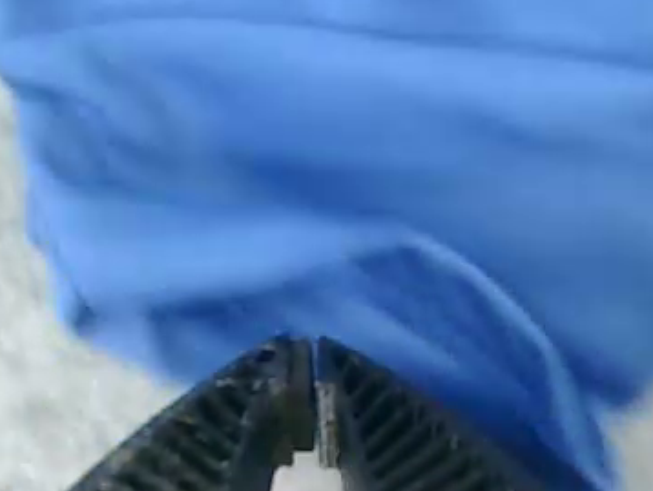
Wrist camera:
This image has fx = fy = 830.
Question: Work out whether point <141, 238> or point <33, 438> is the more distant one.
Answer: point <33, 438>

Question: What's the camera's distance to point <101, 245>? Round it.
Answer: about 0.13 metres

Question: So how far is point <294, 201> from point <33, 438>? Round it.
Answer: about 0.08 metres

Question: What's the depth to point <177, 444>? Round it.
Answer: about 0.10 metres

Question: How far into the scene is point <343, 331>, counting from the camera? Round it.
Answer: about 0.13 metres

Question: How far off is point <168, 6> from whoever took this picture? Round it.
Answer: about 0.11 metres

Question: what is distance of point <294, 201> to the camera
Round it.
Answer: about 0.13 metres

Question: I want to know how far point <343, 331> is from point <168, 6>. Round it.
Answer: about 0.06 metres

